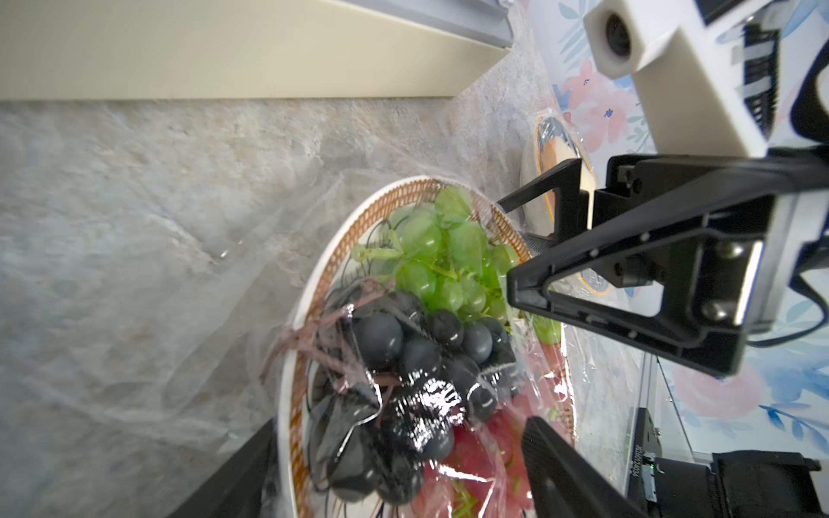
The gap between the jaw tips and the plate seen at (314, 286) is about 0.053 metres.
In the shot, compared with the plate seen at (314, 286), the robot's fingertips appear lower.
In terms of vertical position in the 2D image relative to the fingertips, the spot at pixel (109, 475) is further down.
